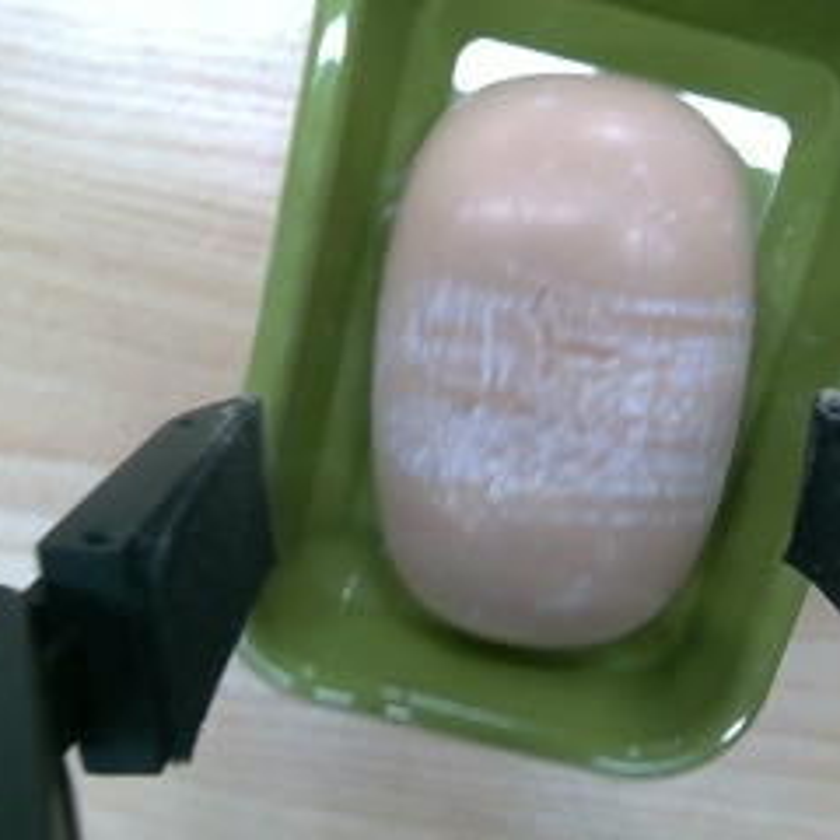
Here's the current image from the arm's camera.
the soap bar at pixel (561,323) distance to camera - 9.2 cm
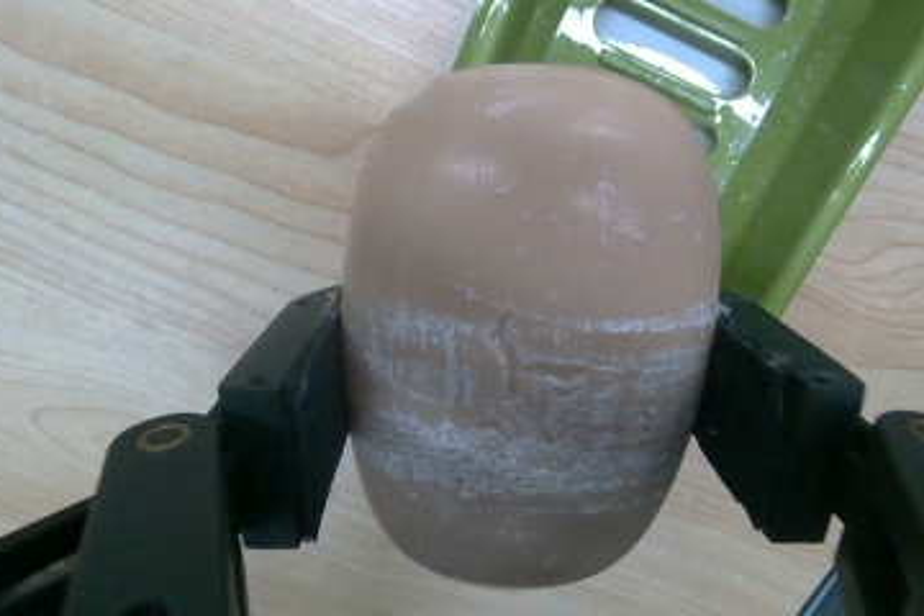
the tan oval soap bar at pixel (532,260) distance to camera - 6.6 cm
